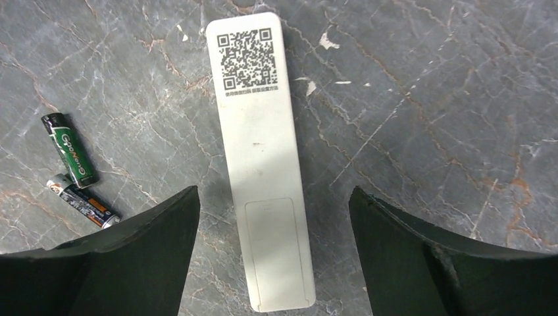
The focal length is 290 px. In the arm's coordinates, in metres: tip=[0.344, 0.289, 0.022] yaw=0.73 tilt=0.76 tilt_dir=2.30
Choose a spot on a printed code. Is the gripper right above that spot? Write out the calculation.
Printed code: at (249, 69)
Spot straight below the gripper: (274, 190)
Gap right in the picture ≈ -0.012 m
Gap up in the picture ≈ 0.060 m
Picture right, in the arm's axes = (cos(yaw), sin(yaw)) = (cos(0.73), sin(0.73)) = (0.745, 0.667)
Picture up, in the arm's axes = (-sin(yaw), cos(yaw)) = (-0.667, 0.745)
Move = gap right * picture right + gap up * picture up = -0.012 * (0.745, 0.667) + 0.060 * (-0.667, 0.745) = (-0.049, 0.037) m
Target = tip + move = (0.344, 0.289) + (-0.049, 0.037) = (0.295, 0.326) m
Distance to move = sqrt((-0.049)^2 + 0.037^2) = 0.061 m
Lined up (within 0.02 m)? 0.061 >= 0.02, so no
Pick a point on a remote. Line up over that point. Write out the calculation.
Remote: at (245, 37)
Spot straight below the gripper: (274, 190)
Gap right in the picture ≈ -0.013 m
Gap up in the picture ≈ 0.074 m
Picture right, in the arm's axes = (cos(yaw), sin(yaw)) = (cos(0.73), sin(0.73)) = (0.745, 0.667)
Picture up, in the arm's axes = (-sin(yaw), cos(yaw)) = (-0.667, 0.745)
Move = gap right * picture right + gap up * picture up = -0.013 * (0.745, 0.667) + 0.074 * (-0.667, 0.745) = (-0.059, 0.046) m
Target = tip + move = (0.344, 0.289) + (-0.059, 0.046) = (0.285, 0.335) m
Distance to move = sqrt((-0.059)^2 + 0.046^2) = 0.075 m
Lined up before the move (within 0.02 m)? 0.075 >= 0.02, so no
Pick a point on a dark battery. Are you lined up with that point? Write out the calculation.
Dark battery: at (70, 149)
Spot straight below the gripper: (274, 190)
Gap right in the picture ≈ -0.110 m
Gap up in the picture ≈ 0.021 m
Picture right, in the arm's axes = (cos(yaw), sin(yaw)) = (cos(0.73), sin(0.73)) = (0.745, 0.667)
Picture up, in the arm's axes = (-sin(yaw), cos(yaw)) = (-0.667, 0.745)
Move = gap right * picture right + gap up * picture up = -0.110 * (0.745, 0.667) + 0.021 * (-0.667, 0.745) = (-0.096, -0.058) m
Target = tip + move = (0.344, 0.289) + (-0.096, -0.058) = (0.248, 0.231) m
Distance to move = sqrt((-0.096)^2 + (-0.058)^2) = 0.112 m
Lined up (within 0.02 m)? 0.112 >= 0.02, so no
